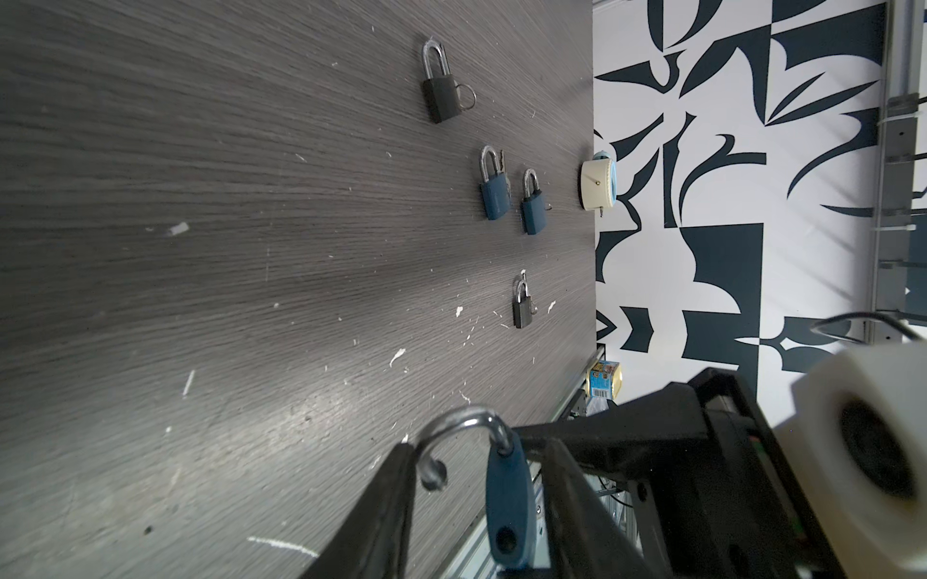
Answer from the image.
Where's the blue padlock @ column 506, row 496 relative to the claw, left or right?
right

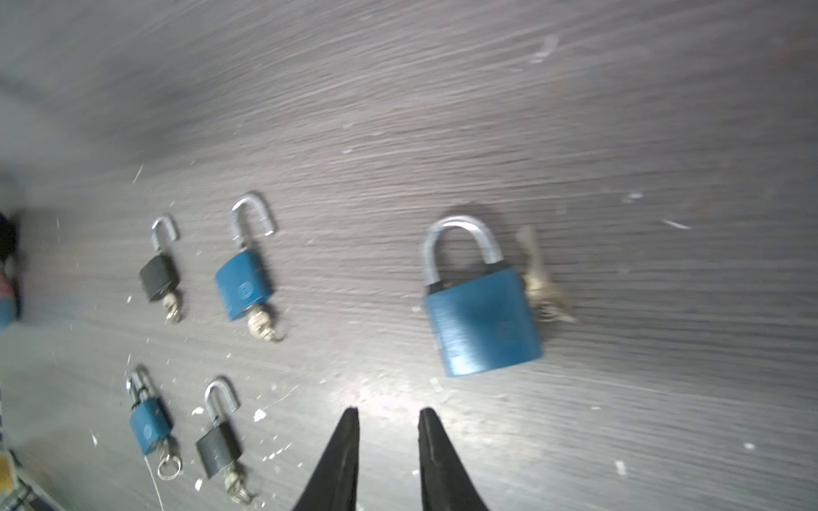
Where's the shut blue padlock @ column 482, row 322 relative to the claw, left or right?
right

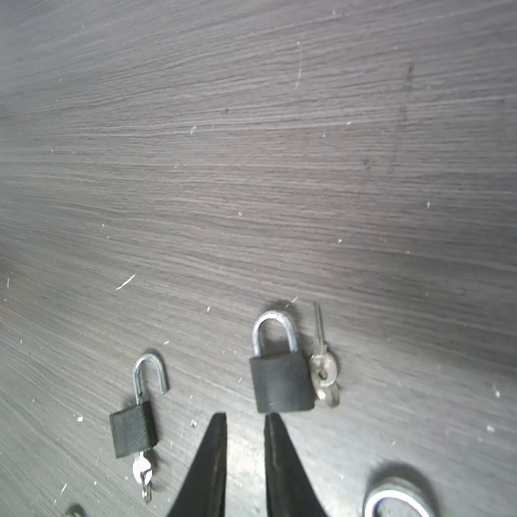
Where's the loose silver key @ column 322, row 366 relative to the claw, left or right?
right

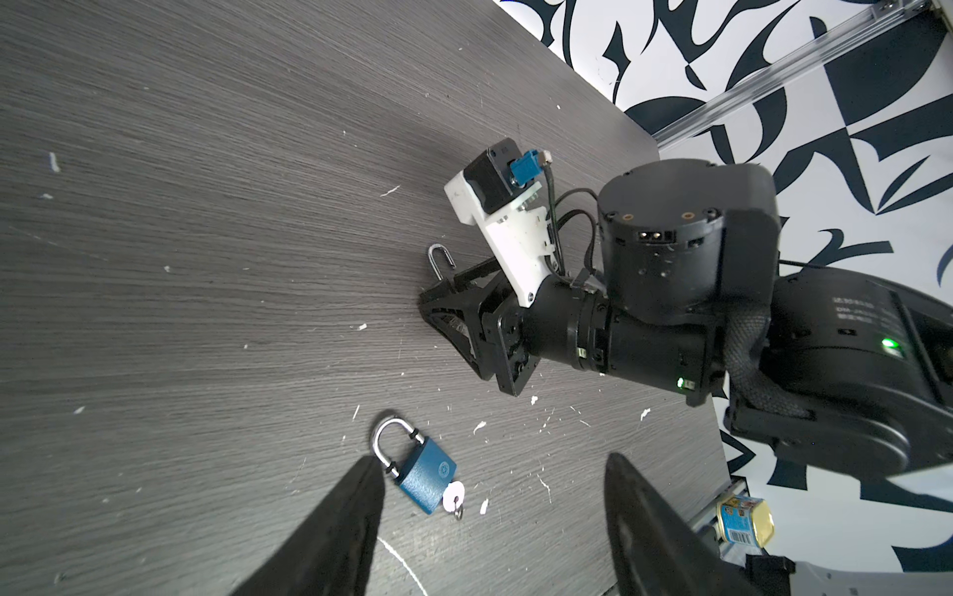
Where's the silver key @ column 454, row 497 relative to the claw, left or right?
left

